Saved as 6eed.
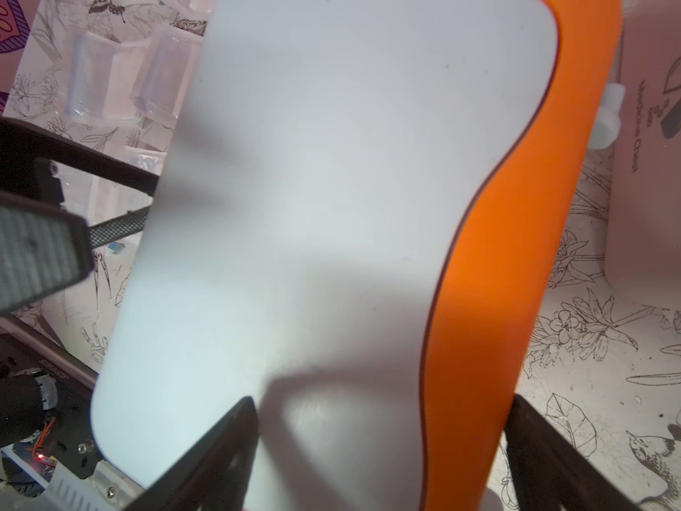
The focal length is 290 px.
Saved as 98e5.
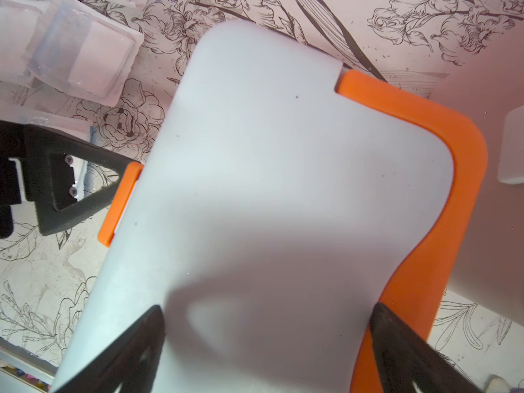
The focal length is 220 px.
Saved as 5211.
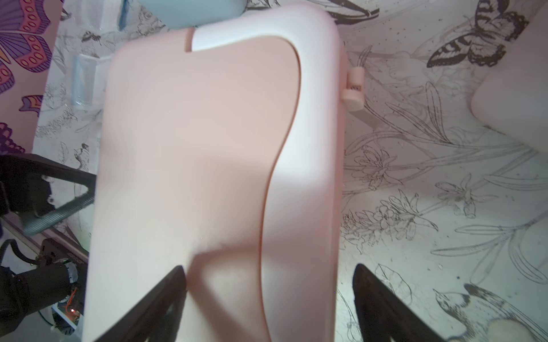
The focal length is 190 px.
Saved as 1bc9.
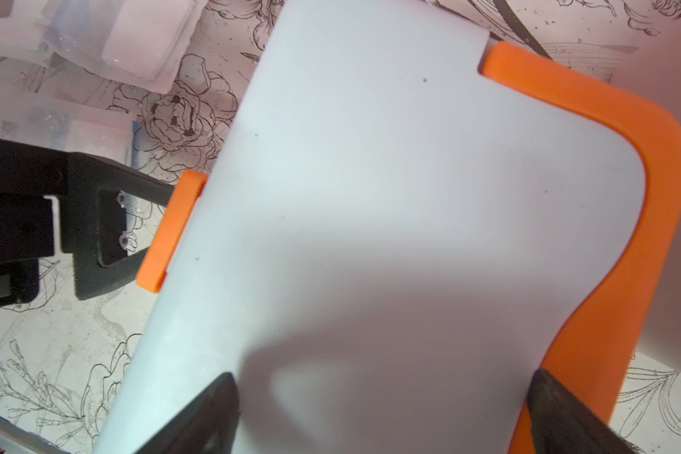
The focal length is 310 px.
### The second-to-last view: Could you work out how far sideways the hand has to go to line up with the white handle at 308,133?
Around 0.7 inches right.

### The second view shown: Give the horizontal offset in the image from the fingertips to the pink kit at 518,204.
Just about 6.2 inches right.

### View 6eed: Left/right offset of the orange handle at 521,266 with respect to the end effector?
Estimate: 1.5 inches right.

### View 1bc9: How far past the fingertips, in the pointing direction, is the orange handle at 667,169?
It's 1.5 inches.

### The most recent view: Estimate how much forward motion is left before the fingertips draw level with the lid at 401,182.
1.3 inches ahead.

